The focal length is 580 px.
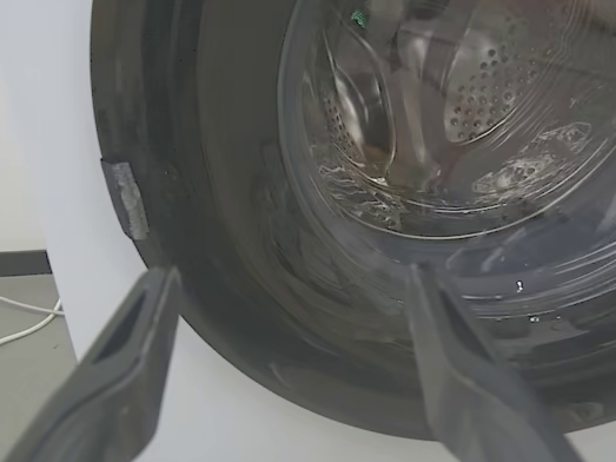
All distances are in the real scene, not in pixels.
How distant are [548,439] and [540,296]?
1.263 ft

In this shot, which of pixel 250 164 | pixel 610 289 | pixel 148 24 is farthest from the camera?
pixel 610 289

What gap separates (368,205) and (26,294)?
2.836ft

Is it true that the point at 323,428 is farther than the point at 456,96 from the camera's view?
Yes

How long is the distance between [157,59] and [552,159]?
28.9 centimetres

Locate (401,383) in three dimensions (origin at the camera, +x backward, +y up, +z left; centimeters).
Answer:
(-41.9, -11.2, -6.8)

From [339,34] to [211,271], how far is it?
0.165 meters

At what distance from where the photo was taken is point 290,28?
1.035ft

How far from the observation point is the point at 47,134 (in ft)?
1.093

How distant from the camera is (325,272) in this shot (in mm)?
387

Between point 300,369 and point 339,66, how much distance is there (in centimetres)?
20.6

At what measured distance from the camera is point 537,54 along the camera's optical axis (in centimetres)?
38.4

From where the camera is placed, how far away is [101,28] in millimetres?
289

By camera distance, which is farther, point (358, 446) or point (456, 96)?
point (358, 446)

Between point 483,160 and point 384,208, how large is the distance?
80 mm

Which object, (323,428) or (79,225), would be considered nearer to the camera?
(79,225)

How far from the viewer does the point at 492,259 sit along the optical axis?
434 millimetres

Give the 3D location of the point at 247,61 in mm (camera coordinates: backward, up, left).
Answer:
(-315, 92, 33)

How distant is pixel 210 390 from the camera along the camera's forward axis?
0.448m

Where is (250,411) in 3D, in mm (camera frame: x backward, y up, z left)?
(-465, -147, 47)

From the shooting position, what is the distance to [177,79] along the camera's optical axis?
306 millimetres

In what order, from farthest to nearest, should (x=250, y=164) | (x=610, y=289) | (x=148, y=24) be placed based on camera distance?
(x=610, y=289) → (x=250, y=164) → (x=148, y=24)

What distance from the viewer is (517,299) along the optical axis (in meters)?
0.423
